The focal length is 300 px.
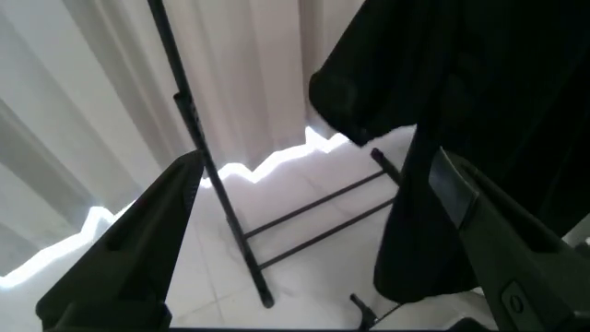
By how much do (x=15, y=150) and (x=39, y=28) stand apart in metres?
0.382

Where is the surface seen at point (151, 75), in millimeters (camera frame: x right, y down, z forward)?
(-443, -289, 933)

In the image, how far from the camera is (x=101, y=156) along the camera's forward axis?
3.278 ft

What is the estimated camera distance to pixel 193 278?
41.18 inches

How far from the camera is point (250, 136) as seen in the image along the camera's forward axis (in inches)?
49.00

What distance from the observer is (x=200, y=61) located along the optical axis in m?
0.977

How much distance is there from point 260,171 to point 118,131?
22.63 inches

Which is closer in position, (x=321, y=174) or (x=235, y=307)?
(x=235, y=307)

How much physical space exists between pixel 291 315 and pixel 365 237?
1.289 feet

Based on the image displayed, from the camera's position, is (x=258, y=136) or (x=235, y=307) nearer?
(x=235, y=307)

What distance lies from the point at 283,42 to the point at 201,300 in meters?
0.933

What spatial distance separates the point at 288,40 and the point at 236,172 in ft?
1.954

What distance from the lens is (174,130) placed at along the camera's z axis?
43.46 inches

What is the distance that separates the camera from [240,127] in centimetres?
118.9

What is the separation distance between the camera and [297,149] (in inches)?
55.02

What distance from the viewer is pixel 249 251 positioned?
104.6 centimetres

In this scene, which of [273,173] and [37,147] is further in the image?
[273,173]

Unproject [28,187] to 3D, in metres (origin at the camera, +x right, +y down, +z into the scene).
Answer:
(-0.834, 0.066, 0.929)

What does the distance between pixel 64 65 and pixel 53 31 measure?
0.283 ft

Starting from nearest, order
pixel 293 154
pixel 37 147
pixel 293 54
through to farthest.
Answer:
pixel 37 147, pixel 293 54, pixel 293 154

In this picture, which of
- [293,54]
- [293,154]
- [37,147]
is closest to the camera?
[37,147]

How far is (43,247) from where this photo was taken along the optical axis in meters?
1.098

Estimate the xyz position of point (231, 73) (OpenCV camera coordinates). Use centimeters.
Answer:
(-21.1, -32.6, 103.7)
